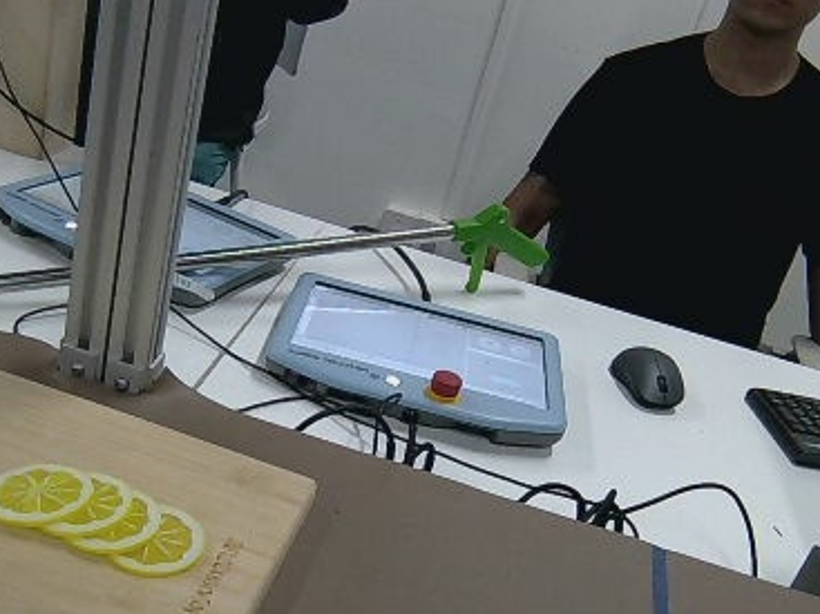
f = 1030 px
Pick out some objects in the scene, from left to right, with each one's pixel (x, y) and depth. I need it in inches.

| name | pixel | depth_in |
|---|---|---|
| yellow lemon slice | [108, 503] | 22.6 |
| yellow lemon slice | [141, 519] | 22.6 |
| yellow lemon slice | [177, 543] | 22.5 |
| black computer mouse | [646, 373] | 45.3 |

